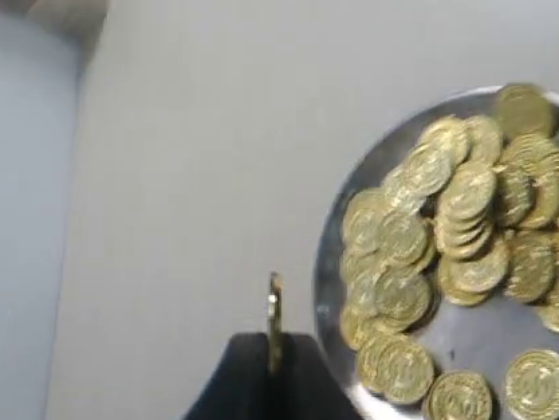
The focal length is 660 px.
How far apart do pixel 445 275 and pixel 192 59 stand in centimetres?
38.9

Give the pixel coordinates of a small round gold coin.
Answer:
[275, 309]

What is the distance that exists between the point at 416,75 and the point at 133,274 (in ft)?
1.084

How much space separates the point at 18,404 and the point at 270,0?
440 mm

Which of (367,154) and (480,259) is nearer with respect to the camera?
(480,259)

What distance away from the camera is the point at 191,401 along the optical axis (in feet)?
1.623

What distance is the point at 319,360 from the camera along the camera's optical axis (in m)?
0.105

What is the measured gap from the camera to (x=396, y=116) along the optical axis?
1.389 ft

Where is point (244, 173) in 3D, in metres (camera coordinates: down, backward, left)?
(-0.029, -0.530, 0.028)

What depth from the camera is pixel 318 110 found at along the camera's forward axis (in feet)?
1.583

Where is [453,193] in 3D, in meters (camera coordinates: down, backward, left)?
(-0.009, -0.360, -0.095)

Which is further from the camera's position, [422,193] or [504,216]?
[422,193]

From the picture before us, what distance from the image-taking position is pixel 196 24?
0.663 m

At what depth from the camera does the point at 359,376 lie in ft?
1.221

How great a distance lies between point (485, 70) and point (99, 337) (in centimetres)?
43.0

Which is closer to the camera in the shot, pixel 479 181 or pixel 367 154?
pixel 479 181

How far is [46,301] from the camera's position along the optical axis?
0.687 m

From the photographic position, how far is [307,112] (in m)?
0.491
